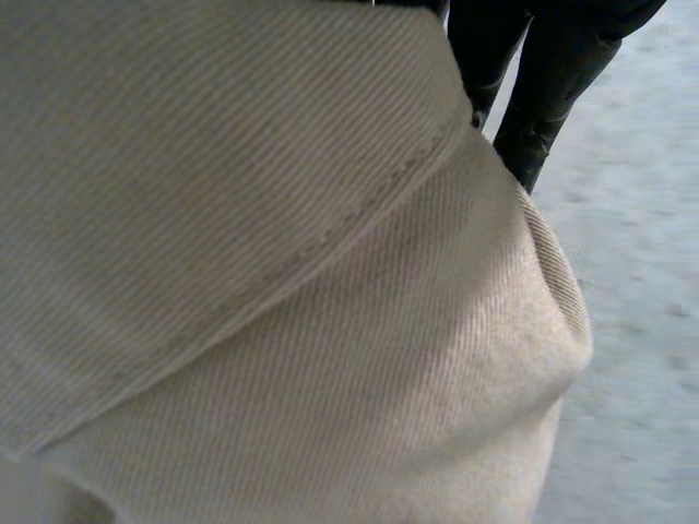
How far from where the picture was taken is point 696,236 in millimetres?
478

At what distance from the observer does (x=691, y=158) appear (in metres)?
0.508

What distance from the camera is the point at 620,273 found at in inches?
18.62

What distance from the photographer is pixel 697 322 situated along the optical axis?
1.456 feet

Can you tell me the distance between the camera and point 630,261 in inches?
18.71

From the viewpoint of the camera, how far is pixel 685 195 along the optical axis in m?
0.495

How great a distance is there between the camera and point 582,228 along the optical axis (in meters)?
0.495
